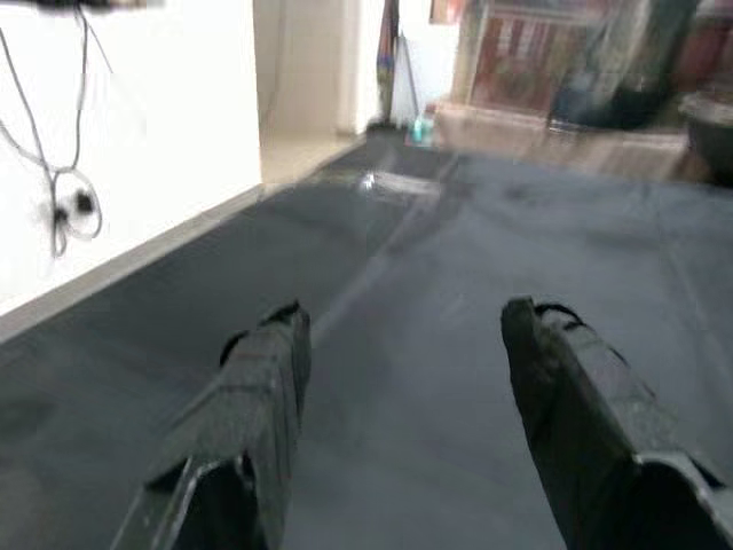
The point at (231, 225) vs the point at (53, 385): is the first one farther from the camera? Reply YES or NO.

YES

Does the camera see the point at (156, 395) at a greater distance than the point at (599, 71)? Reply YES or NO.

NO

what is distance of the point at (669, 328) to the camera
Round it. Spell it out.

thirty-two centimetres

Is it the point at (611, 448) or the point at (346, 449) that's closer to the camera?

the point at (611, 448)

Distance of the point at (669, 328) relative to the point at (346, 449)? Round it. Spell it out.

twenty-five centimetres

